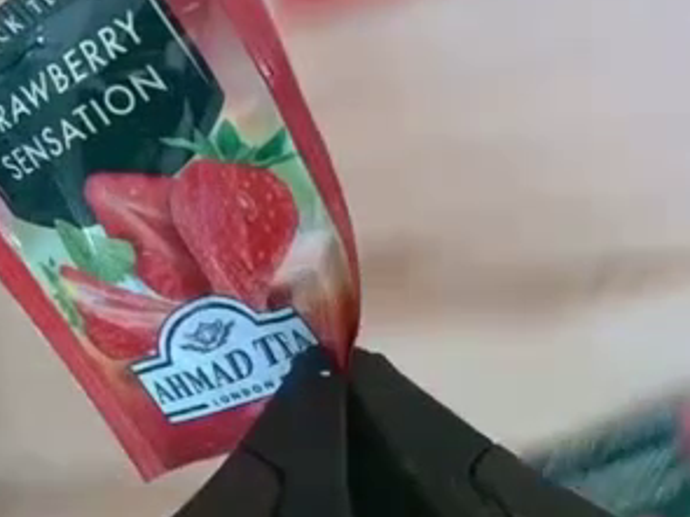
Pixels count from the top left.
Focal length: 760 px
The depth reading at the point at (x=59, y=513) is 0.244 meters.
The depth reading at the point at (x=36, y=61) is 0.101 meters.
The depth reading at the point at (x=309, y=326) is 0.107 meters.
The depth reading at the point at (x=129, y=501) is 0.238 meters.
